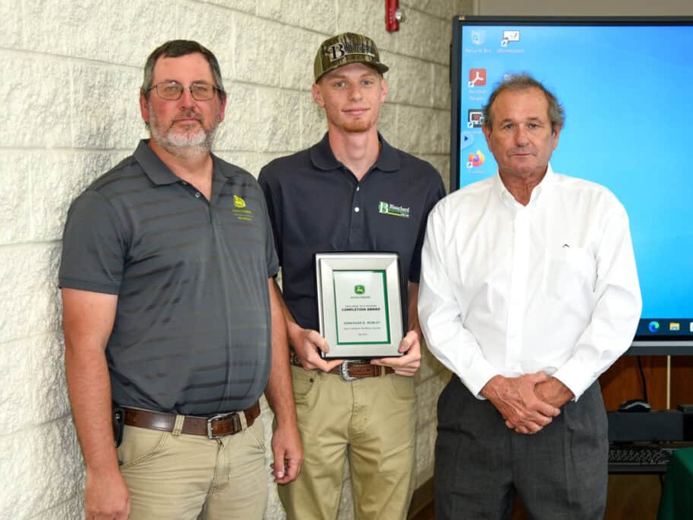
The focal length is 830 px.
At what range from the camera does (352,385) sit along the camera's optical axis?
2.25 meters

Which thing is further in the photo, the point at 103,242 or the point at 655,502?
the point at 655,502

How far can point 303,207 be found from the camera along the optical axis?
2.30 m

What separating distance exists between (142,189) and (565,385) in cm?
110

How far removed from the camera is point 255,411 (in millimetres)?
1971

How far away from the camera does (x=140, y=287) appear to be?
174 centimetres

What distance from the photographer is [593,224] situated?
208cm

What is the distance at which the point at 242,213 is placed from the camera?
1924 mm

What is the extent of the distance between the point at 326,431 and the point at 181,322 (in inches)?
26.4

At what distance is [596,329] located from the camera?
2.03 m

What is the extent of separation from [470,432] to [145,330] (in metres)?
0.89

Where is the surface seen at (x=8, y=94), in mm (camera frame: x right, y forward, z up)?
(-673, 1650, 328)

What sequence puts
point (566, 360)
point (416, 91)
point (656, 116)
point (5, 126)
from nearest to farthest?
point (5, 126), point (566, 360), point (656, 116), point (416, 91)

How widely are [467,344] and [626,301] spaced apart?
40 cm

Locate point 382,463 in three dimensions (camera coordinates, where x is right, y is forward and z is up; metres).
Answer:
(0.10, 2.30, -0.57)

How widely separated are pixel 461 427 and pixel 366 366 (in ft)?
0.99

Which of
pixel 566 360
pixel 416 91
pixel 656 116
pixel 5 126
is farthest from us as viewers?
pixel 416 91

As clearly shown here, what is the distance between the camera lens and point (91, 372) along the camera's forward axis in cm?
166

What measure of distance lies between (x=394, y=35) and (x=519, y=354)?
1886mm

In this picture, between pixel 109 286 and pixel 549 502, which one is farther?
pixel 549 502

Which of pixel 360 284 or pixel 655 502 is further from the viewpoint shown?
pixel 655 502

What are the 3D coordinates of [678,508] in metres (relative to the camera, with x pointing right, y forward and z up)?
(1.03, 2.55, -0.77)

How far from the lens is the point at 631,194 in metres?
2.85
